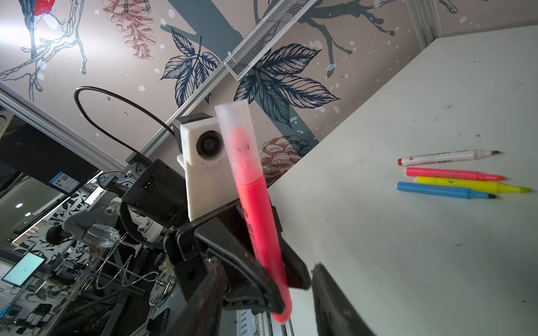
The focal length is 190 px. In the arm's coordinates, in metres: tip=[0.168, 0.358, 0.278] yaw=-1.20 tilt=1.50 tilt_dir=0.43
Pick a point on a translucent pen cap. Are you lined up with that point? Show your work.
Translucent pen cap: pixel (236, 131)
Going straight down, the gripper lands at: (279, 283)
Gap right in the image ≈ 0.027 m, ignoring height (the point only appears left of the landing spot because of the viewpoint)
Gap up in the image ≈ 0.025 m
Image right, in the arm's axes = (cos(yaw), sin(yaw)) = (cos(-1.20), sin(-1.20)) = (0.362, -0.932)
Image up, in the arm's axes = (-sin(yaw), cos(yaw)) = (0.932, 0.362)
Move = gap right · image right + gap up · image up = 0.027 · (0.362, -0.932) + 0.025 · (0.932, 0.362) = (0.033, -0.016) m
Target = tip + move = (0.168, 0.358) + (0.033, -0.016) = (0.201, 0.342) m
Distance to move = √(0.033² + (-0.016)²) = 0.037 m
Lined up (within 0.02 m)? 0.037 ≥ 0.02, so no
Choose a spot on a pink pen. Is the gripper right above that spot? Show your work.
Pink pen: pixel (454, 174)
Going straight down, the gripper lands at: (279, 283)
Gap right in the image ≈ 0.191 m
Gap up in the image ≈ 0.191 m
Image right, in the arm's axes = (cos(yaw), sin(yaw)) = (cos(-1.20), sin(-1.20)) = (0.362, -0.932)
Image up, in the arm's axes = (-sin(yaw), cos(yaw)) = (0.932, 0.362)
Move = gap right · image right + gap up · image up = 0.191 · (0.362, -0.932) + 0.191 · (0.932, 0.362) = (0.247, -0.109) m
Target = tip + move = (0.168, 0.358) + (0.247, -0.109) = (0.415, 0.249) m
Distance to move = √(0.247² + (-0.109)²) = 0.270 m
Lined up (within 0.02 m)? 0.270 ≥ 0.02, so no
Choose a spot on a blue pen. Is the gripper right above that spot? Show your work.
Blue pen: pixel (445, 192)
Going straight down, the gripper lands at: (279, 283)
Gap right in the image ≈ 0.163 m
Gap up in the image ≈ 0.172 m
Image right, in the arm's axes = (cos(yaw), sin(yaw)) = (cos(-1.20), sin(-1.20)) = (0.362, -0.932)
Image up, in the arm's axes = (-sin(yaw), cos(yaw)) = (0.932, 0.362)
Move = gap right · image right + gap up · image up = 0.163 · (0.362, -0.932) + 0.172 · (0.932, 0.362) = (0.219, -0.090) m
Target = tip + move = (0.168, 0.358) + (0.219, -0.090) = (0.387, 0.268) m
Distance to move = √(0.219² + (-0.090)²) = 0.237 m
Lined up (within 0.02 m)? 0.237 ≥ 0.02, so no
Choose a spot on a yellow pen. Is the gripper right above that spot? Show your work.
Yellow pen: pixel (471, 186)
Going straight down, the gripper lands at: (279, 283)
Gap right in the image ≈ 0.192 m
Gap up in the image ≈ 0.162 m
Image right, in the arm's axes = (cos(yaw), sin(yaw)) = (cos(-1.20), sin(-1.20)) = (0.362, -0.932)
Image up, in the arm's axes = (-sin(yaw), cos(yaw)) = (0.932, 0.362)
Move = gap right · image right + gap up · image up = 0.192 · (0.362, -0.932) + 0.162 · (0.932, 0.362) = (0.220, -0.120) m
Target = tip + move = (0.168, 0.358) + (0.220, -0.120) = (0.388, 0.238) m
Distance to move = √(0.220² + (-0.120)²) = 0.251 m
Lined up (within 0.02 m)? 0.251 ≥ 0.02, so no
